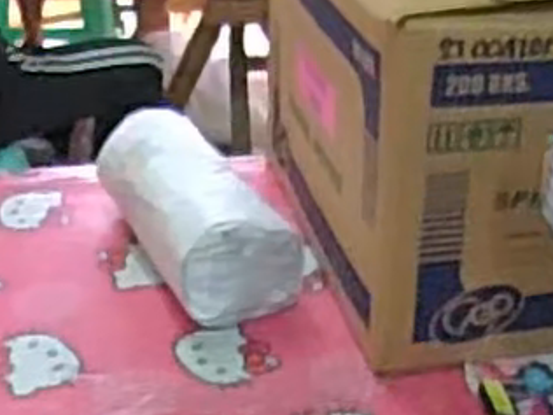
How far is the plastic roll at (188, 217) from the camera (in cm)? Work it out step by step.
Edge pixels: (115, 127), (289, 305)
Actual span ≈ 22.9 cm
Span in pixels = √((289 - 115)² + (305 - 127)²) = 249 px
Focal length ≈ 1180 px
Depth = focal length × actual span / span in pixels = 1180 × 22.9 / 249 = 108.5 cm
